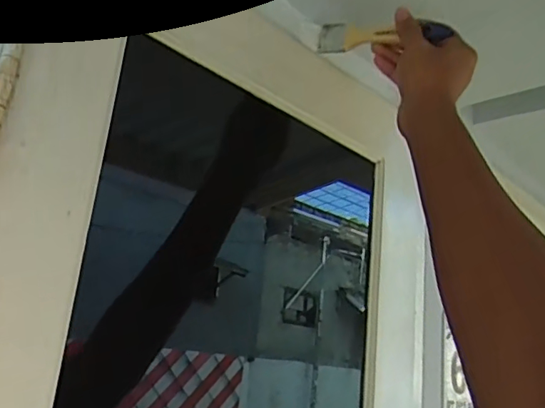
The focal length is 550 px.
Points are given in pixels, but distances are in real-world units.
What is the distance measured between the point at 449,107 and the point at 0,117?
37.1 cm

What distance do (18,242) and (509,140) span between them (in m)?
1.06

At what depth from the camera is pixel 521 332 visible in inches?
12.68

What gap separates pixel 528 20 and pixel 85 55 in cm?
82.3

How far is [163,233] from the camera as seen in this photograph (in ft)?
2.33

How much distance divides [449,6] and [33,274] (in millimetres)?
1025

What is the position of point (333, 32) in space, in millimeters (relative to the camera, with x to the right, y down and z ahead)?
(68, -192, 617)

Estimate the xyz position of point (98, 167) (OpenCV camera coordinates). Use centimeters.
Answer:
(-13.1, -2.8, 41.5)

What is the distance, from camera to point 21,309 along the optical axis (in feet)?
1.18

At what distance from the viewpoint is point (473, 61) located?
53.7 centimetres

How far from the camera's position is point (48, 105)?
391 mm

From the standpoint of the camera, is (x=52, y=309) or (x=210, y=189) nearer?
(x=52, y=309)

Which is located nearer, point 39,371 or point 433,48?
point 39,371

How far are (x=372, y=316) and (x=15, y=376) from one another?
1.328ft

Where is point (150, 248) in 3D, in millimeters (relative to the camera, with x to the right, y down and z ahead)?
(-158, 58, 711)

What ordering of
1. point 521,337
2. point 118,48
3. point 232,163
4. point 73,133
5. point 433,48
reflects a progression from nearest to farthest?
point 521,337, point 73,133, point 118,48, point 433,48, point 232,163

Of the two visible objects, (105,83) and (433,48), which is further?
(433,48)

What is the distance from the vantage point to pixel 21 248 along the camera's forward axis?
365 mm

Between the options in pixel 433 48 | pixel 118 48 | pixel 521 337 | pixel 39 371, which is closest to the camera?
pixel 521 337

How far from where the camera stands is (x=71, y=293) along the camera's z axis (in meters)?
0.39

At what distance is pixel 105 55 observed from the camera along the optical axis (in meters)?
0.43

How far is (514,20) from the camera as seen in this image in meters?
0.98

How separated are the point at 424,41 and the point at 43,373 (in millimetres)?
448
